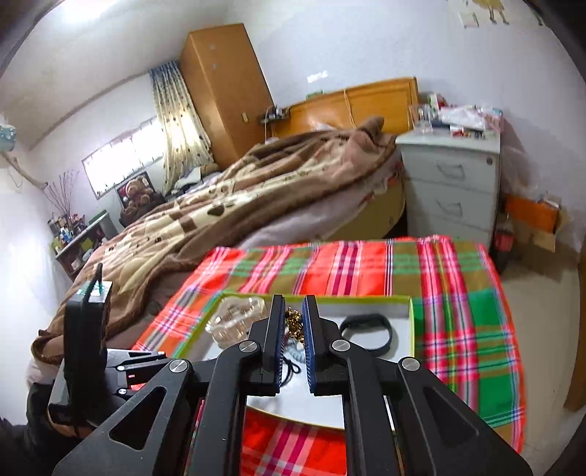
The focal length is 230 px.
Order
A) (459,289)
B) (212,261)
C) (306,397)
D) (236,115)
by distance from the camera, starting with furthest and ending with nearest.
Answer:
(236,115), (212,261), (459,289), (306,397)

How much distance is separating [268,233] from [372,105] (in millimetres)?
1035

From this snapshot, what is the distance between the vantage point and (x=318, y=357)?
74mm

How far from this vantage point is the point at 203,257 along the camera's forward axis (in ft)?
1.948

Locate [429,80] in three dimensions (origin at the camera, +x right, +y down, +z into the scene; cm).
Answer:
(72.8, -87.4, 77.2)

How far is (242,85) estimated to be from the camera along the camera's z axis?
1690 millimetres

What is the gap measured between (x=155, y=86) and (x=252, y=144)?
1.496 m

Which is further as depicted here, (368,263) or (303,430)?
(368,263)

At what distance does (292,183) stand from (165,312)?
526 mm

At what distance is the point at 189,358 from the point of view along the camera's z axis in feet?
0.876

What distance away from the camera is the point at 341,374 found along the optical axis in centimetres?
6.8

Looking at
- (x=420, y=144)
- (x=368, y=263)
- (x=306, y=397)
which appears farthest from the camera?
(x=420, y=144)

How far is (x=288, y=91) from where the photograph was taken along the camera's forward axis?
1.668m

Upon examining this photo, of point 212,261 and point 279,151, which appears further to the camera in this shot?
point 279,151

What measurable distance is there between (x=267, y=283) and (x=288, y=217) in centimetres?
30.4

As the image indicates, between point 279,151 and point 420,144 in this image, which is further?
point 279,151

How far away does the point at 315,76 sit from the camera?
1364 millimetres

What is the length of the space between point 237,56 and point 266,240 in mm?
2072

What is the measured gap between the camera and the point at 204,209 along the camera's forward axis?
0.940 m

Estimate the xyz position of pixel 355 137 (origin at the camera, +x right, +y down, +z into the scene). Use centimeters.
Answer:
(26.1, -44.1, 81.3)

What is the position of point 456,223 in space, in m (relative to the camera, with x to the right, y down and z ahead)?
(0.622, -0.084, 0.680)

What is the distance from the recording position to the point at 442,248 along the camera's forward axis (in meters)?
0.308

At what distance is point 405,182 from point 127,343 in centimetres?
108.7
